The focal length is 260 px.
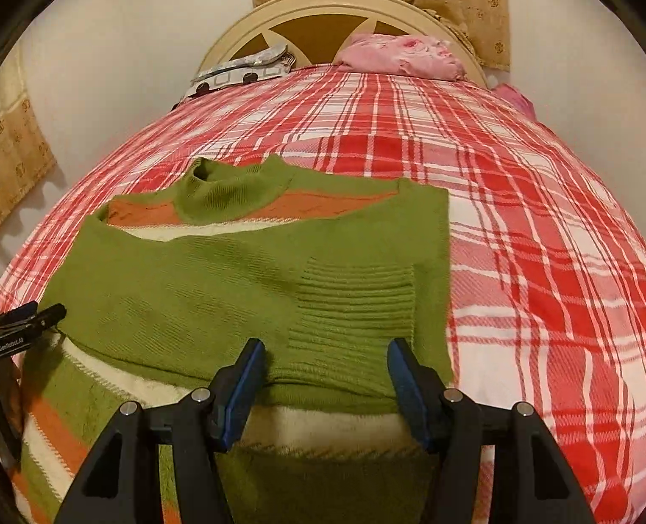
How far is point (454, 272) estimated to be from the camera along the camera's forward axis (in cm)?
16.1

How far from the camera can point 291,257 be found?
160 millimetres

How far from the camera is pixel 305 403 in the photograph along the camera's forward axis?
0.10m

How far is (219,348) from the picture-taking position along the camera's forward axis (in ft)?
0.40

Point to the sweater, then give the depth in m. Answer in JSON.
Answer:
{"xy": [221, 298], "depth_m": 0.144}

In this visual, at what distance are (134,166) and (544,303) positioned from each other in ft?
2.16

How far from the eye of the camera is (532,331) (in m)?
0.12

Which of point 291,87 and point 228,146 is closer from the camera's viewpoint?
point 228,146

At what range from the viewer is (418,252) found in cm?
15.3

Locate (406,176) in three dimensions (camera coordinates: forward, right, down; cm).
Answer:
(24.6, 8.5, -8.8)

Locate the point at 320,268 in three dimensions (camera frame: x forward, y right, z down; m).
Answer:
(0.150, -0.002, 0.004)

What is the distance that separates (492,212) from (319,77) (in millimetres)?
947

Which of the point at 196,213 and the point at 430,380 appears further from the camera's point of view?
the point at 196,213

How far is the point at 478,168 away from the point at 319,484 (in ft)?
1.06

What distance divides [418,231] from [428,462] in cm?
13.9

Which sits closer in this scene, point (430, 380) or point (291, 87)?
point (430, 380)

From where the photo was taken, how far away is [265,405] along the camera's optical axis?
10.8 centimetres

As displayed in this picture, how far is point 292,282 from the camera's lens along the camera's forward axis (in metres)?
0.15
